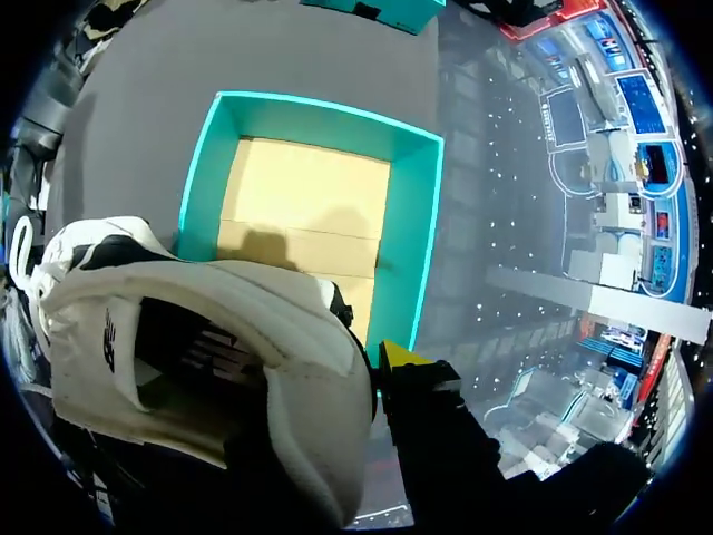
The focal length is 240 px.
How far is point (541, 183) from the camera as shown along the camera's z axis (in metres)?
0.567

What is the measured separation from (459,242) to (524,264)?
0.896 ft

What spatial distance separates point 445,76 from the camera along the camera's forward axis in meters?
0.428

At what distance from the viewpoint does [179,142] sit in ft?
0.937

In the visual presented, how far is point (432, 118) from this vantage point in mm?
428

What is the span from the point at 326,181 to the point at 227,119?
189mm

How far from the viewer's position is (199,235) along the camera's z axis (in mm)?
252

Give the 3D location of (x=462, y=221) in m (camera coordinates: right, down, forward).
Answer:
(0.216, -0.077, 0.471)

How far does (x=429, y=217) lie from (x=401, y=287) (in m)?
0.105

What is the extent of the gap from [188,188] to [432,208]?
28.9cm

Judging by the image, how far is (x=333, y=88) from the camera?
14.16 inches

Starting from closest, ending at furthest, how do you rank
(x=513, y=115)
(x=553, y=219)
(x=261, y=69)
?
(x=261, y=69), (x=513, y=115), (x=553, y=219)

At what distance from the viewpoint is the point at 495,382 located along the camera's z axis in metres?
0.590

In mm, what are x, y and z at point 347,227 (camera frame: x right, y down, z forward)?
(-25, -48, 389)

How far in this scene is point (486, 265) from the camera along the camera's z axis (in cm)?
50.6

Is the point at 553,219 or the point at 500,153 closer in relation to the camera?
the point at 500,153

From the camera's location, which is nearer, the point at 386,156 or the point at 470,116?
the point at 386,156
